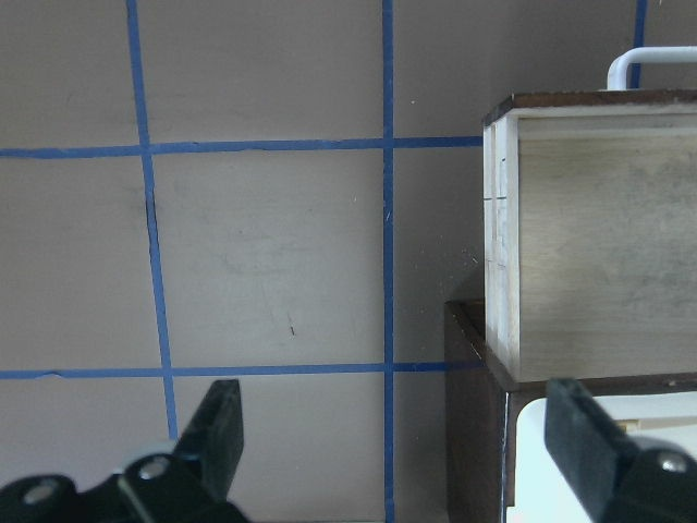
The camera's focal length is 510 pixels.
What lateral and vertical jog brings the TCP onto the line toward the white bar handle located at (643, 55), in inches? Just 7.1 inches right and 5.4 inches up.
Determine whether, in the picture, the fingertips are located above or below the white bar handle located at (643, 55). In the picture, the fingertips are below the white bar handle located at (643, 55).
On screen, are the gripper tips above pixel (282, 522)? Yes.
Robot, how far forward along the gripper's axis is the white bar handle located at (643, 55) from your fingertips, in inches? Around 9.0 inches to go.
